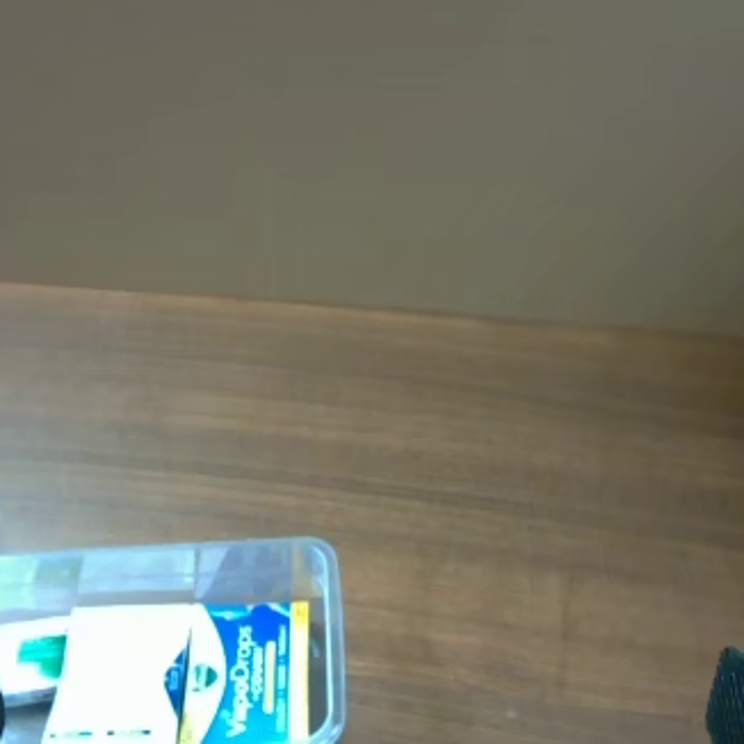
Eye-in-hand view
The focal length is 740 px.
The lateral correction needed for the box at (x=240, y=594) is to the left.
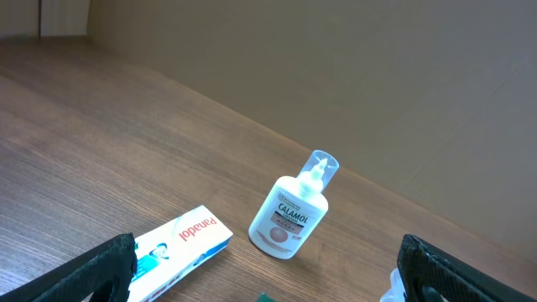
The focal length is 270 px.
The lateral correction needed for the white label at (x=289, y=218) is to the right.
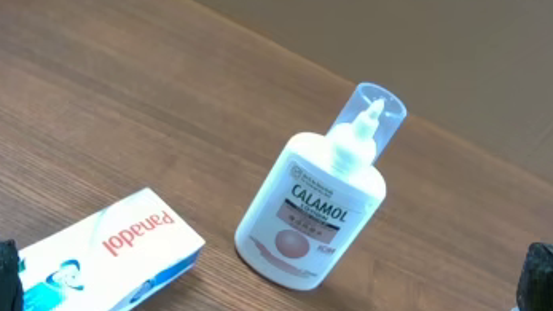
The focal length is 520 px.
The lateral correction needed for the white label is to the right.
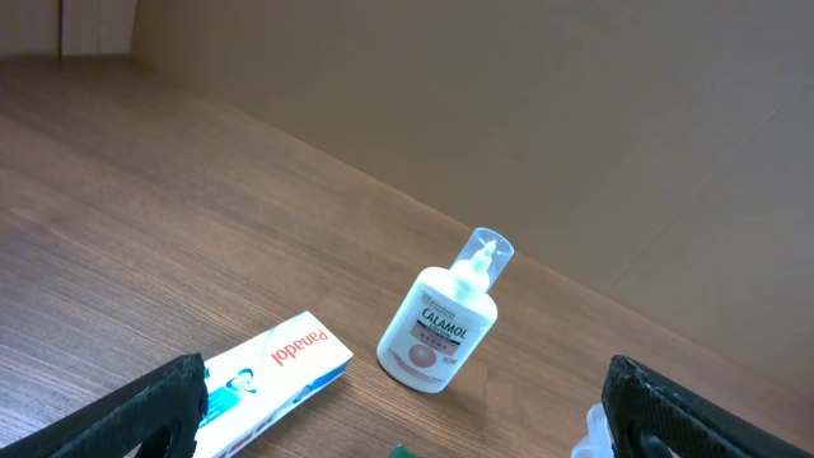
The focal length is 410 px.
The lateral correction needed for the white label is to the right.
